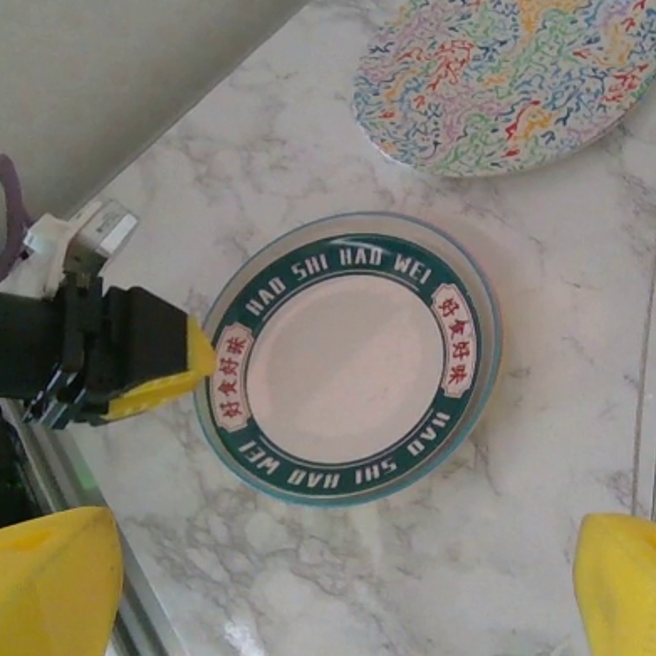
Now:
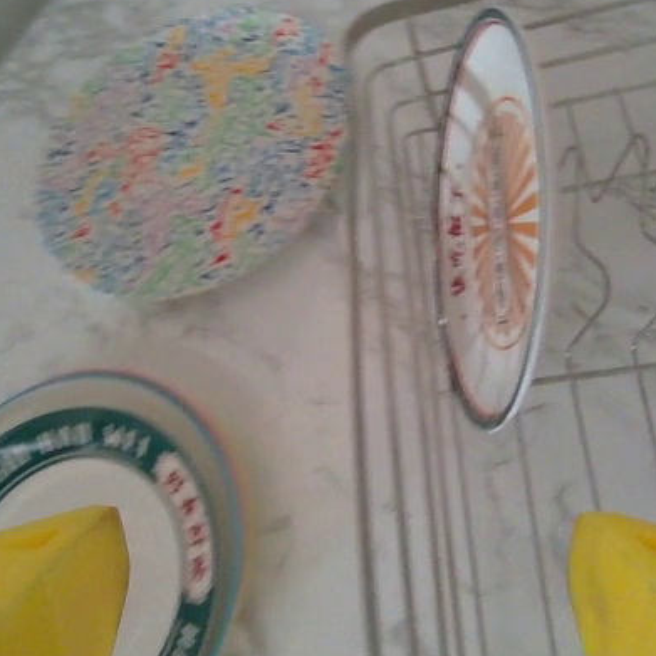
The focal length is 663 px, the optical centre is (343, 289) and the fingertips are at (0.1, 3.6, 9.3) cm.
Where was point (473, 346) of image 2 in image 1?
out of view
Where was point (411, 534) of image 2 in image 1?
[645, 407]
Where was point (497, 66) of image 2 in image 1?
out of view
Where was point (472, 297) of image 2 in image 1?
out of view
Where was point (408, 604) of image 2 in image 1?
[634, 460]
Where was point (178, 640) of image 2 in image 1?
[432, 419]
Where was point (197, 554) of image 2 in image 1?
[459, 363]
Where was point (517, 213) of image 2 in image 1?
out of view
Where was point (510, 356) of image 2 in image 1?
out of view
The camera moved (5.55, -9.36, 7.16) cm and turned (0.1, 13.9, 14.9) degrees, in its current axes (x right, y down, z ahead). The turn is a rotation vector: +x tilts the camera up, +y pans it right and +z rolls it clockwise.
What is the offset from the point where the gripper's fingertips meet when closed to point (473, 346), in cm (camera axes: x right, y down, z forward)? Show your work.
In image 1: out of view, so can't triangulate
Depth ≈ 32.9 cm
Right of the camera = (x - centre x) * depth / focal length = (473 - 343) * 32.9 / 663 = 6.5 cm
Down from the camera = (y - centre y) * depth / focal length = (346 - 289) * 32.9 / 663 = 2.8 cm
From the fingertips = (right, down, depth) - fingertips = (6.5, 2.8, 32.9) - (0.1, 3.6, 9.3) = (6.4, -0.8, 23.6) cm
Between the fingers? no
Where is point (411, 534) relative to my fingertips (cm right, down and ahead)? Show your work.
In image 1: (645, 407)
Lens distortion: small
Corrected for the turn = (645, 407) rotated by (-0.1, -13.9, -14.9) degrees = (487, 343)
Disparity in y = 343 - 534 = -191 px
Pixels from centre = 343 - 289 = 54 px
Depth = (focal length * move down - pixels from centre * move ahead) / disparity = (663 * (-9.36) - 54 * 7.16) / (-191) = (-6205.68 - 386.64) / (-191) = -6592.32 / (-191) = 34.5 cm
Right of the camera = (x - centre x) * depth / focal length = (411 - 343) * 34.5 / 663 = 3.5 cm
Down from the camera = (y - centre y) * depth / focal length = (534 - 289) * 34.5 / 663 = 12.7 cm
From the fingertips = (right, down, depth) - fingertips = (3.5, 12.7, 34.5) - (0.1, 3.6, 9.3) = (3.4, 9.1, 25.2) cm
Between the fingers? no
